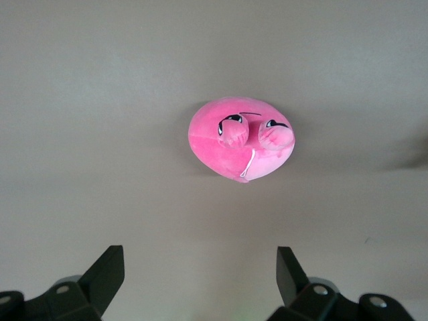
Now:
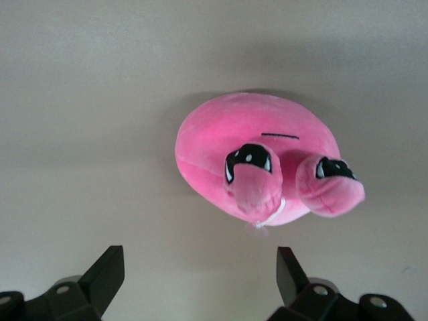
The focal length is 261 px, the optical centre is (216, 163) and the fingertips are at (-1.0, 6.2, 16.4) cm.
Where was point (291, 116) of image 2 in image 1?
[258, 105]
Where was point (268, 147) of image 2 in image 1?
[241, 115]
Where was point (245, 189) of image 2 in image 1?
[227, 130]
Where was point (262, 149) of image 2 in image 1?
[237, 115]
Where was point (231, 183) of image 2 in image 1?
[221, 134]
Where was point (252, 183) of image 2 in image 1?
[231, 127]
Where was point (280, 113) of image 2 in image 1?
[251, 103]
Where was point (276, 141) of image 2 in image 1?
[248, 116]
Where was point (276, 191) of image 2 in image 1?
[244, 132]
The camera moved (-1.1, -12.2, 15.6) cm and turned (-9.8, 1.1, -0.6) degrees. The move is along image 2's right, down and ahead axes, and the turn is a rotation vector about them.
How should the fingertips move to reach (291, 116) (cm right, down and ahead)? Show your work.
Match in image 1: (258, 105)
Lens distortion: small
Without the rotation = (258, 105) rotated by (9.8, -1.1, 0.6) degrees = (256, 57)
Parallax in y = 57 - 116 = -59 px
Pixels from centre = 57 - 163 = -106 px
Depth = (focal length * move down - pixels from centre * move ahead) / parallax = (261 * (-12.2) - (-106) * 15.6) / (-59) = (-3184.2 - (-1653.6)) / (-59) = -1530.6 / (-59) = 25.9 cm
Right of the camera = (x - centre x) * depth / focal length = (291 - 216) * 25.9 / 261 = 7.4 cm
Down from the camera = (y - centre y) * depth / focal length = (116 - 163) * 25.9 / 261 = -4.7 cm
Offset = (right, down, depth) - fingertips = (7.4, -4.7, 25.9) - (-1.0, 6.2, 16.4) = (8.4, -10.9, 9.5) cm
If I closed now, would that point be between the fingertips? no
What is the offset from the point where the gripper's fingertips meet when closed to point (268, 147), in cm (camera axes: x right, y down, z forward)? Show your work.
Match in image 1: (241, 115)
Lens distortion: small
Without the rotation = (241, 115) rotated by (9.8, -1.1, 0.6) degrees = (238, 67)
Parallax in y = 67 - 147 = -80 px
Pixels from centre = 67 - 163 = -96 px
Depth = (focal length * move down - pixels from centre * move ahead) / parallax = (261 * (-12.2) - (-96) * 15.6) / (-80) = (-3184.2 - (-1497.6)) / (-80) = -1686.6 / (-80) = 21.1 cm
Right of the camera = (x - centre x) * depth / focal length = (268 - 216) * 21.1 / 261 = 4.2 cm
Down from the camera = (y - centre y) * depth / focal length = (147 - 163) * 21.1 / 261 = -1.3 cm
Offset = (right, down, depth) - fingertips = (4.2, -1.3, 21.1) - (-1.0, 6.2, 16.4) = (5.2, -7.5, 4.7) cm
If I closed now, would that point be between the fingertips? no
